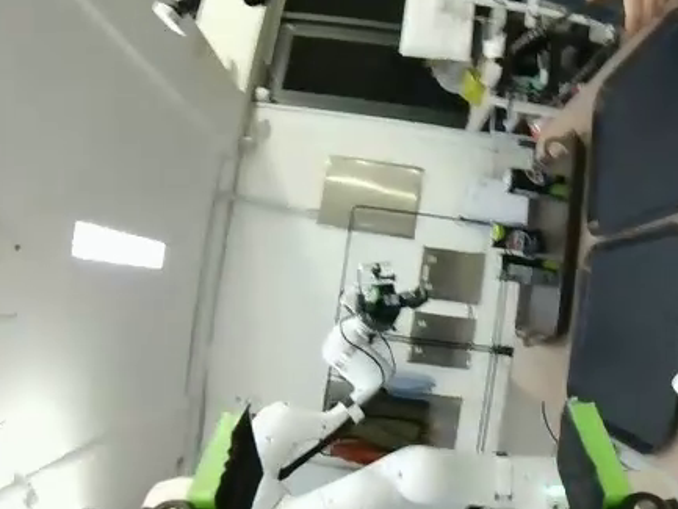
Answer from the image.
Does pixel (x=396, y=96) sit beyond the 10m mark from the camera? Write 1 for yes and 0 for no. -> 0
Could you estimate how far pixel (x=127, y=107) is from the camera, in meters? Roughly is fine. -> 3.1m
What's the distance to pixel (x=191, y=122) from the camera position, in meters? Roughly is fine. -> 3.8m
